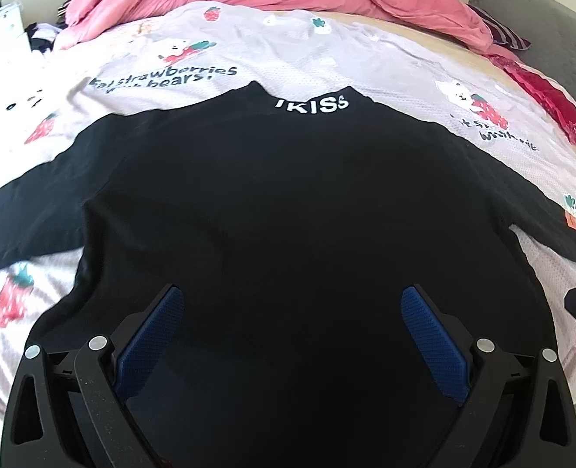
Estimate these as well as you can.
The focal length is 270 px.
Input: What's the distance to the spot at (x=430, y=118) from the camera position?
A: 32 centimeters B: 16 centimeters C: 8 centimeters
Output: A
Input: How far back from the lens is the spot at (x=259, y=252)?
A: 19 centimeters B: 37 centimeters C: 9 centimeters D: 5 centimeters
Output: A
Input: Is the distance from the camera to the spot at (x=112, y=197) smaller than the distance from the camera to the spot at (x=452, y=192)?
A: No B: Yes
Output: B
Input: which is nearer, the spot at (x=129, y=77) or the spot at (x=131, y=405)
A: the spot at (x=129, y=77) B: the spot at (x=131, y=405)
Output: B
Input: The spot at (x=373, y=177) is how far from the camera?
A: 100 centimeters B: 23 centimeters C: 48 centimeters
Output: B
